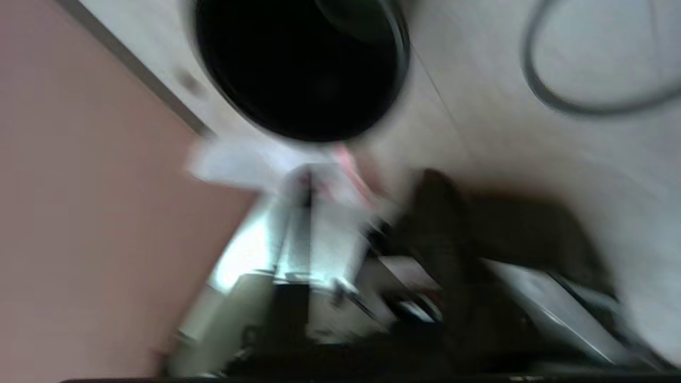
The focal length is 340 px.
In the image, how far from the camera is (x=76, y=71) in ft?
2.407

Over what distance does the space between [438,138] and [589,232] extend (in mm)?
392

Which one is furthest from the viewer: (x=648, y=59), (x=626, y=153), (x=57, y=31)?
(x=57, y=31)

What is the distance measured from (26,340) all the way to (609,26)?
42.41 inches

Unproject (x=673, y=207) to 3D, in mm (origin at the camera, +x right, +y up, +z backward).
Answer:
(632, -29, -633)

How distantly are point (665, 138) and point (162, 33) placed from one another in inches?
39.40

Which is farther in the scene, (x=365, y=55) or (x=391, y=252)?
(x=391, y=252)

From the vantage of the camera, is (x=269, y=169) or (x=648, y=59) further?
(x=269, y=169)

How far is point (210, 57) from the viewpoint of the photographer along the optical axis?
1.373 feet

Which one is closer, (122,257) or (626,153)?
(626,153)

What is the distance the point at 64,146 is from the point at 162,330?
45.1 centimetres

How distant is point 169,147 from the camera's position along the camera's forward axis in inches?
33.72

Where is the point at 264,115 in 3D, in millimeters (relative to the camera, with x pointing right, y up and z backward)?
(-105, 105, -468)

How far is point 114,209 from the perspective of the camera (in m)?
0.743

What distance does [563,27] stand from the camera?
1.612 ft

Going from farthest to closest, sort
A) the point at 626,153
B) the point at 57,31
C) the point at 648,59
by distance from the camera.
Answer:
the point at 57,31
the point at 626,153
the point at 648,59

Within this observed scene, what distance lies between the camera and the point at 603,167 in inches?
24.65

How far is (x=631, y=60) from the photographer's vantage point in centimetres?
49.1

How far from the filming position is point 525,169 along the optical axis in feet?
2.273

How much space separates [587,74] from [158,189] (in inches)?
35.28

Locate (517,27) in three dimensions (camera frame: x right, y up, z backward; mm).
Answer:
(270, 251, -512)

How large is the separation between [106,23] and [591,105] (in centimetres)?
103.0

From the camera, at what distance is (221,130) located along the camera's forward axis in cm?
92.5
